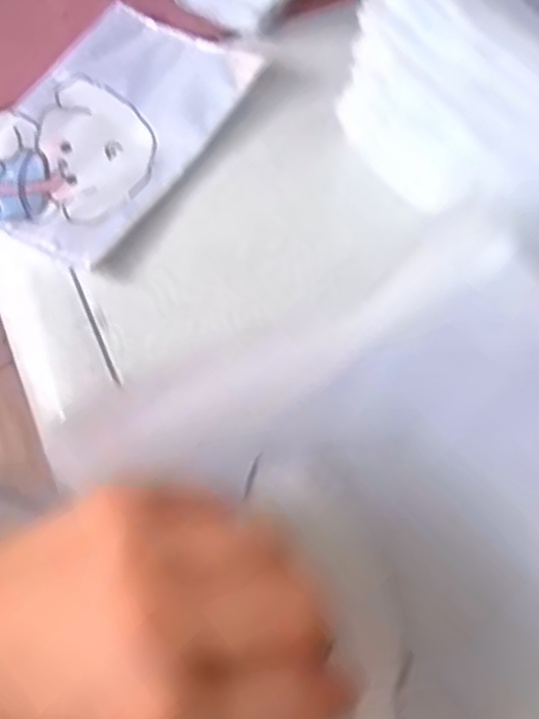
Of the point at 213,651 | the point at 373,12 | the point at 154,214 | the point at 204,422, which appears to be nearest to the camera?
the point at 213,651

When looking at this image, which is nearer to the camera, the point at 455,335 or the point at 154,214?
the point at 455,335

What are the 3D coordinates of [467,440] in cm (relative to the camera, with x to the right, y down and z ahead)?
(7.9, 3.1, 32.5)

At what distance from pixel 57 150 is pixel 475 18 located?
10.96 inches

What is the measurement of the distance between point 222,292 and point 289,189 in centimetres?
9.1

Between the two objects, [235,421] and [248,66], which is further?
[248,66]

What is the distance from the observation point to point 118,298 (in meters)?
0.457

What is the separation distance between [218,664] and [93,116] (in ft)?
1.304

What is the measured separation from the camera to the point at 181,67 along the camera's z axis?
53.1 cm

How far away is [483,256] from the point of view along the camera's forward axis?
1.135 ft

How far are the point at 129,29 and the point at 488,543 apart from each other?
43.4 centimetres

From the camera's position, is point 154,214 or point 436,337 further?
point 154,214

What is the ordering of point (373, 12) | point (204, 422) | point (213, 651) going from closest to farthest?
point (213, 651) → point (204, 422) → point (373, 12)

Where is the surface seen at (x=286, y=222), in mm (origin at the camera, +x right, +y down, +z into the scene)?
(11, -90, 491)

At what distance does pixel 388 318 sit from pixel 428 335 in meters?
0.018

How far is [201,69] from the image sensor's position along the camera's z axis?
527 millimetres

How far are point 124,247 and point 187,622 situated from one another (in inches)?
11.34

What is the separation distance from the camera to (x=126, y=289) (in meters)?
0.460

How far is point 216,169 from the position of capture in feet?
1.639

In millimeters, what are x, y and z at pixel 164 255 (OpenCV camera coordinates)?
(-67, -66, 471)

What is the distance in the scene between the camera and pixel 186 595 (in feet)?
0.750

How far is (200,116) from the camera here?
51.1 cm

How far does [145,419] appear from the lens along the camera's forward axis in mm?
308
